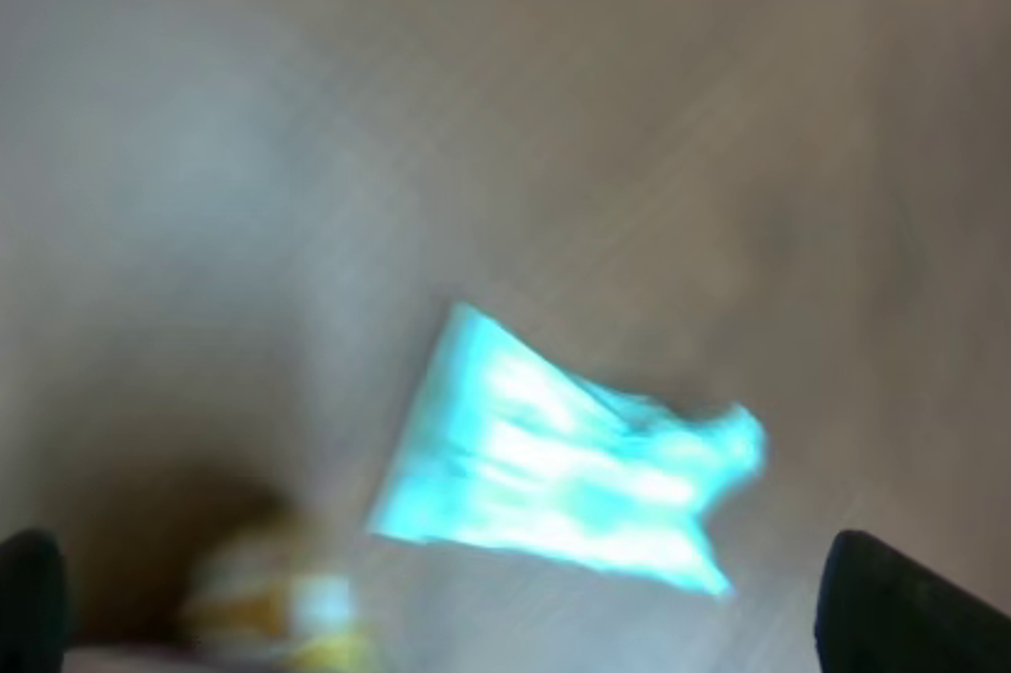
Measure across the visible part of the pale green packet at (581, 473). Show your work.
True span ≈ 12.1 cm
Edge pixels: (411, 415), (701, 515)
Apparent span = sqrt((701 - 411)^2 + (515 - 415)^2) = 307 px
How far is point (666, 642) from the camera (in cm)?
31.7
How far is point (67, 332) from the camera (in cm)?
26.2
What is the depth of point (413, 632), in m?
0.291
